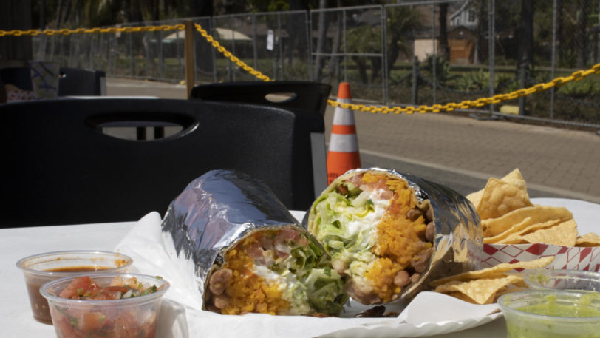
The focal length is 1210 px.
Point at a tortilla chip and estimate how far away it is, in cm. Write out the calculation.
Location: (496, 271)
Endpoints: (430, 284), (553, 259)
Apparent size = √((553 − 430)² + (284 − 259)²) = 126 px
True size ≈ 8.5 cm
Depth = focal length × true size / apparent size = 1210 × 8.5 / 126 = 81.6 cm
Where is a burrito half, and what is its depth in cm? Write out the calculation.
Location: (393, 232)
Endpoints: (307, 223), (480, 241)
Apparent size = √((480 − 307)² + (241 − 223)²) = 174 px
True size ≈ 11.7 cm
Depth = focal length × true size / apparent size = 1210 × 11.7 / 174 = 81.4 cm
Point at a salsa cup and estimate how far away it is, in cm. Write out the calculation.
Location: (105, 317)
Endpoints: (53, 320), (158, 314)
Apparent size = √((158 − 53)² + (320 − 314)²) = 105 px
True size ≈ 6.4 cm
Depth = focal length × true size / apparent size = 1210 × 6.4 / 105 = 73.8 cm
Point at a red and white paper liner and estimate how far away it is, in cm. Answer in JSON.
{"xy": [545, 250], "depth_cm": 86.2}
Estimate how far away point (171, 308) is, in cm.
76.8
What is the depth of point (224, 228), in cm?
76.7
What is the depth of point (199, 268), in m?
0.762
